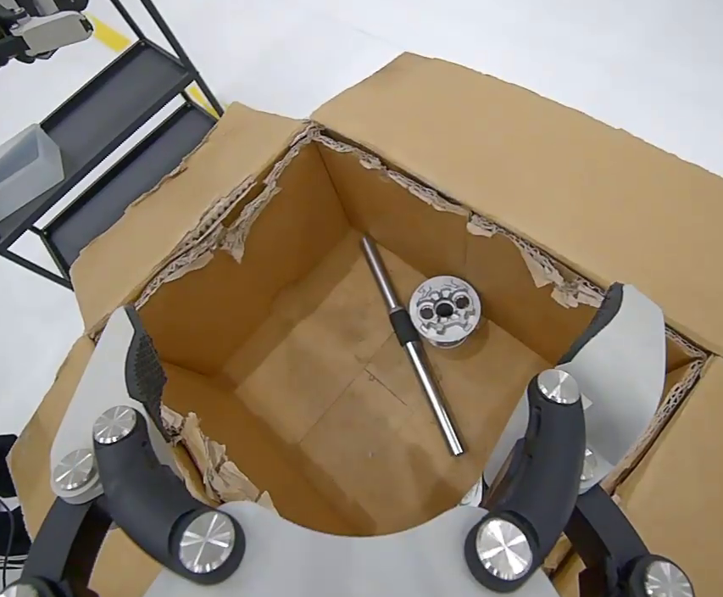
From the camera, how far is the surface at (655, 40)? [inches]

The depth is 48.6in.

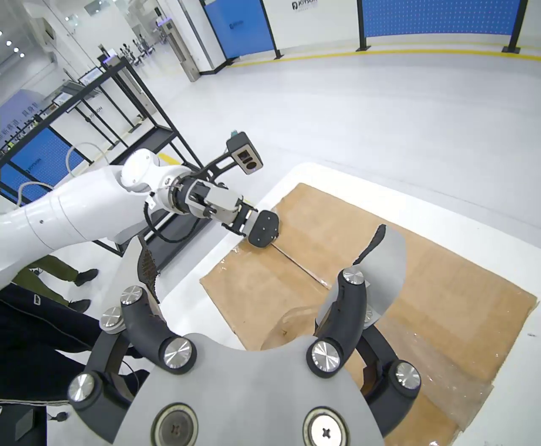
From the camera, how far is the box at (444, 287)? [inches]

The depth is 7.8in.

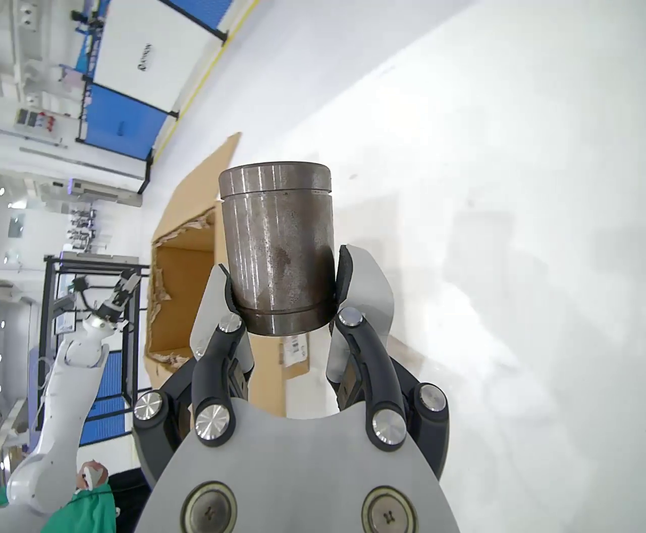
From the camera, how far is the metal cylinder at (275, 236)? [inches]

The depth is 3.9in.

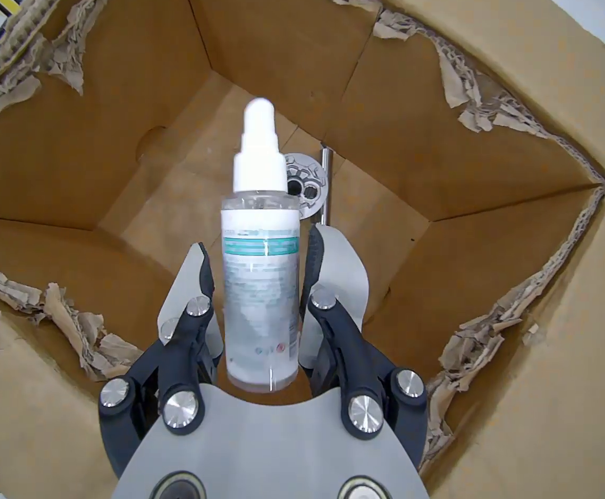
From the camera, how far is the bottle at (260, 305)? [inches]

The depth is 4.4in.

